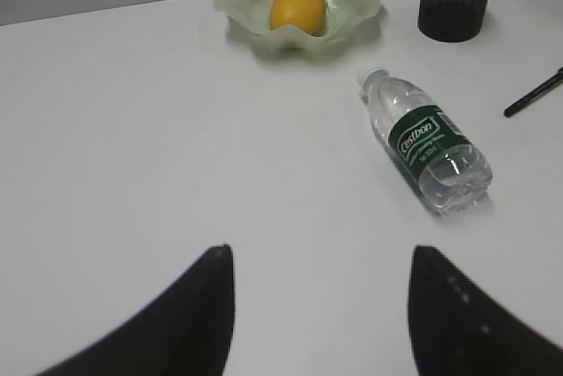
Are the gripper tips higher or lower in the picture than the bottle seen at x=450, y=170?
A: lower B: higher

A: lower

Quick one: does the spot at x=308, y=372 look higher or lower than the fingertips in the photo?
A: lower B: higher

A: lower

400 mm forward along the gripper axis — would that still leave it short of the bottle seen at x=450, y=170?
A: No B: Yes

A: No

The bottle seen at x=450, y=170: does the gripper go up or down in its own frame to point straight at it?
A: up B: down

B: down

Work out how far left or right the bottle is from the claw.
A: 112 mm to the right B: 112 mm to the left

A: 112 mm to the right

